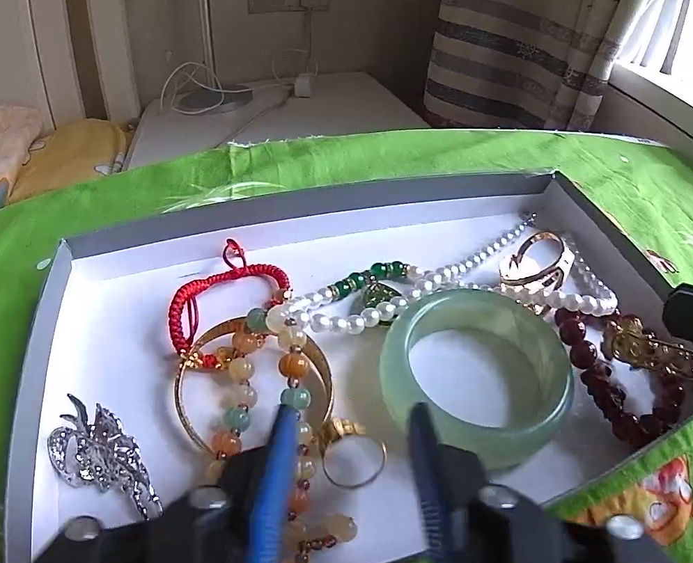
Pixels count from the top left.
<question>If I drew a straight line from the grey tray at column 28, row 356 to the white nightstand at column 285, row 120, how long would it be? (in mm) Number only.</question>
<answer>654</answer>
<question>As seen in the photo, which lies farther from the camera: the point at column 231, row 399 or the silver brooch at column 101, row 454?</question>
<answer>point at column 231, row 399</answer>
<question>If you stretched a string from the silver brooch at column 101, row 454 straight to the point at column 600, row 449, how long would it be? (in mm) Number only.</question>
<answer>191</answer>
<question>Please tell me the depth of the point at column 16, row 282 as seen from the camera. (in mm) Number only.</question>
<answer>202</answer>
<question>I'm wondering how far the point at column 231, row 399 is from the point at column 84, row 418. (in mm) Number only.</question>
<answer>57</answer>
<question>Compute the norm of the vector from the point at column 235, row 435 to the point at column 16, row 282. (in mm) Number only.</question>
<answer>182</answer>
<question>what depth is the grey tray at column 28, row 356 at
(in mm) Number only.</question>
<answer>131</answer>
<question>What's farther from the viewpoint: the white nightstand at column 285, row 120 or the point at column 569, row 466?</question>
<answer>white nightstand at column 285, row 120</answer>
